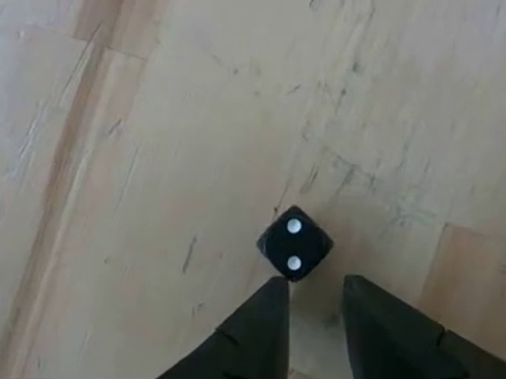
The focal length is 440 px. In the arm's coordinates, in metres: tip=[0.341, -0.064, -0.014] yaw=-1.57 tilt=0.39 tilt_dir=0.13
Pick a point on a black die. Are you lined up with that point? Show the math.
Black die: at (295, 242)
Where the gripper would land: (319, 289)
Offset right in the image ≈ -0.006 m
Offset up in the image ≈ 0.012 m
Image right, in the arm's axes = (cos(yaw), sin(yaw)) = (cos(-1.57), sin(-1.57)) = (0.001, -1.000)
Image up, in the arm's axes = (-sin(yaw), cos(yaw)) = (1.000, 0.001)
Move = offset right · image right + offset up · image up = -0.006 · (0.001, -1.000) + 0.012 · (1.000, 0.001) = (0.012, 0.006) m
Goal = tip + move = (0.341, -0.064) + (0.012, 0.006) = (0.353, -0.058) m
Distance to move = √(0.012² + 0.006²) = 0.013 m
Lined up (within 0.02 m)? 0.013 < 0.02, so yes
